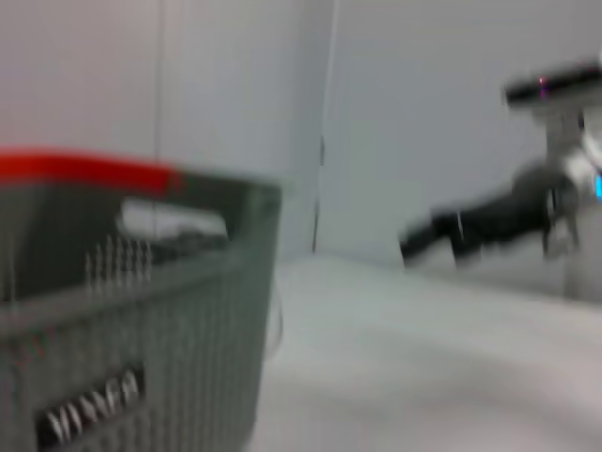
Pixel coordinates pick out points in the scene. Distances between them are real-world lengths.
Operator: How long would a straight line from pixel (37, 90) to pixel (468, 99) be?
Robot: 61.4 cm
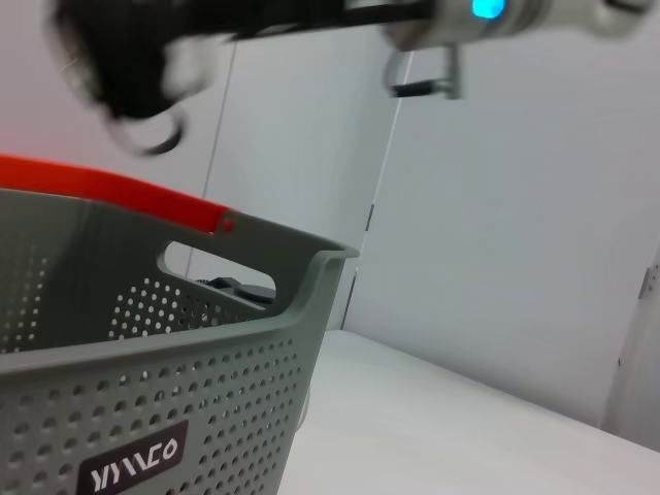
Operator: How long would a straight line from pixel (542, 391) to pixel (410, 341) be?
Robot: 19.9 cm
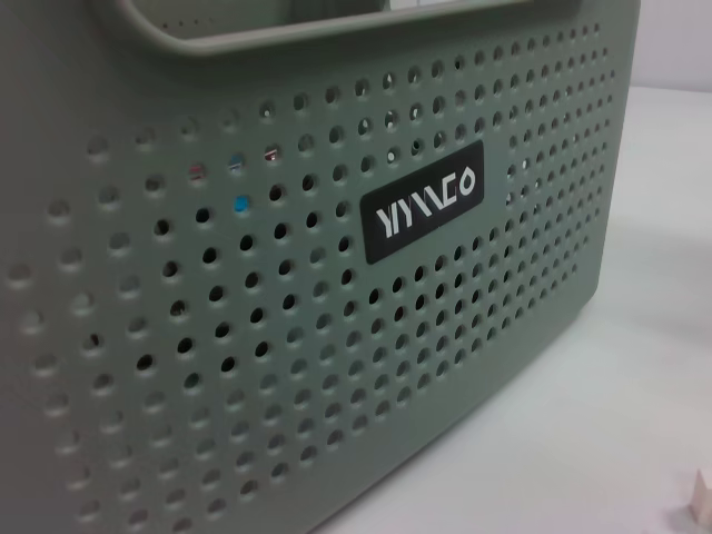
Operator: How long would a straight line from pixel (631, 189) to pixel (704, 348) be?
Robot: 22.6 cm
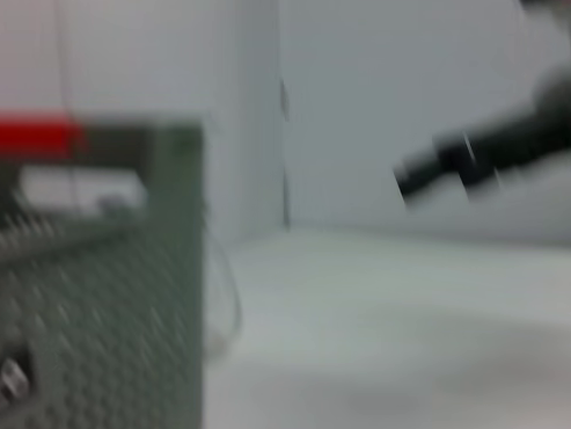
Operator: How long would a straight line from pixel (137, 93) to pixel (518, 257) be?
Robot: 46.0 cm
